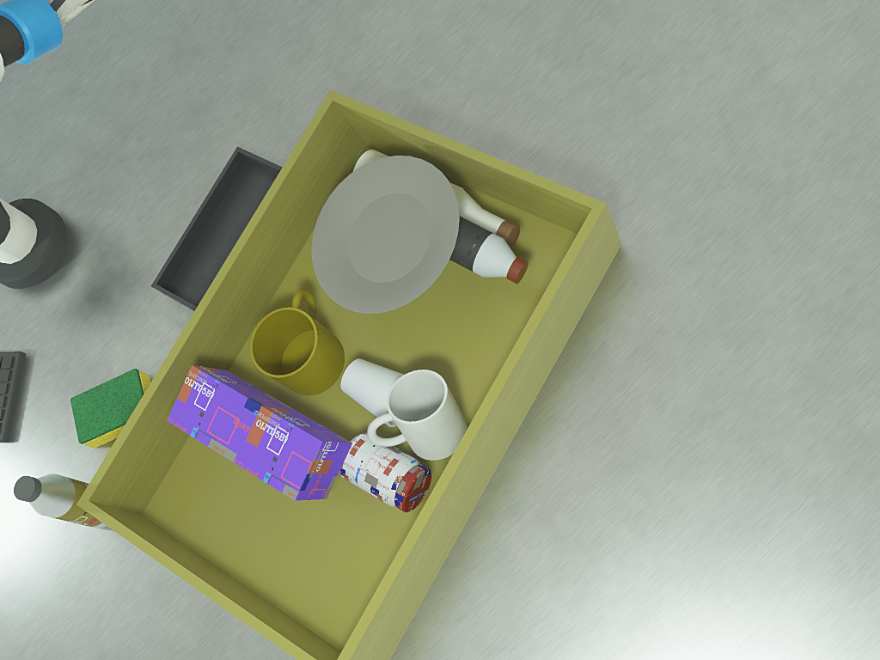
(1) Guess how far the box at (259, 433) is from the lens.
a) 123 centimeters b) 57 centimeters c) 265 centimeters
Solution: a
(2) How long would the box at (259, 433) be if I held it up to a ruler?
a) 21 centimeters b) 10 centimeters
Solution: a
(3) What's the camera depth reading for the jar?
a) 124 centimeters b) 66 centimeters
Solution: a
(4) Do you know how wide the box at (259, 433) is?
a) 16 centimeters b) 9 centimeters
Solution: b
